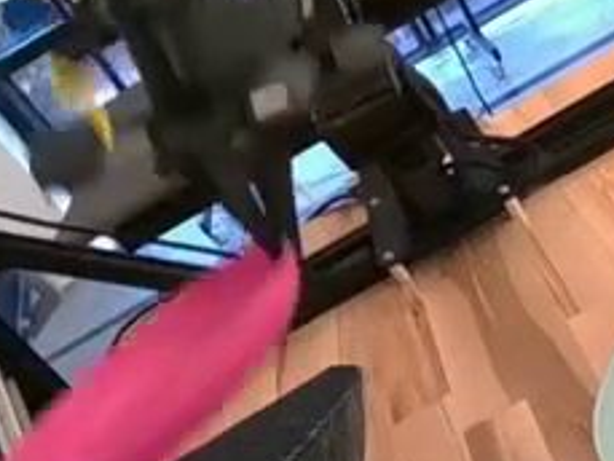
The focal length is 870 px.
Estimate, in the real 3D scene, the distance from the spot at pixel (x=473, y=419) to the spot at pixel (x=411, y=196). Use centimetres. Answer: About 24.1 cm.
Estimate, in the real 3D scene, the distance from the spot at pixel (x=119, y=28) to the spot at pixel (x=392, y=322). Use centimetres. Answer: About 32.5 cm.
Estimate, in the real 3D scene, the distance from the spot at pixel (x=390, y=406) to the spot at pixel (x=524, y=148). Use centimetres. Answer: About 27.3 cm.
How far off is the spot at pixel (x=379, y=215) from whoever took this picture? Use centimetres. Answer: About 76.0 cm.
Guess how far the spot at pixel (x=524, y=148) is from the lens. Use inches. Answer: About 28.9 in.
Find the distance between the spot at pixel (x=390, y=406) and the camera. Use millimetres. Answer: About 589 mm.
